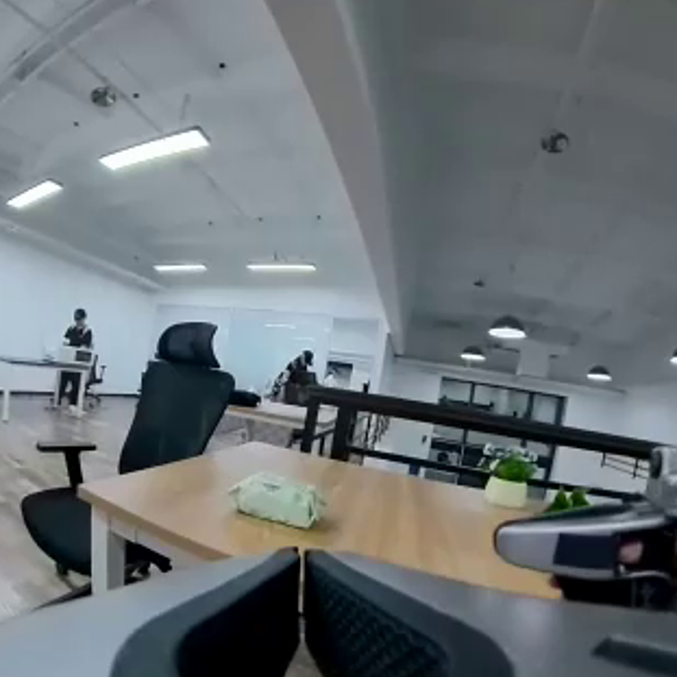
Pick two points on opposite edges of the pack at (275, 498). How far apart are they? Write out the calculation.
True size: about 17.3 cm
Opposite edges: (234, 487), (323, 511)
Size in the image = sqrt((323 - 234)^2 + (511 - 487)^2) = 92 px
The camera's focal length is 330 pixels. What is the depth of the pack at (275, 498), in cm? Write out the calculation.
Depth = focal length * true size / size in the image = 330 * 17.3 / 92 = 62.1 cm
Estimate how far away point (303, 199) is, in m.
4.103
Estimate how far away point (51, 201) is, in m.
4.173
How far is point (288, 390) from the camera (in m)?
4.121
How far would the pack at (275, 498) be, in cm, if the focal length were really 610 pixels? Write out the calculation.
Depth = focal length * true size / size in the image = 610 * 17.3 / 92 = 114.7 cm
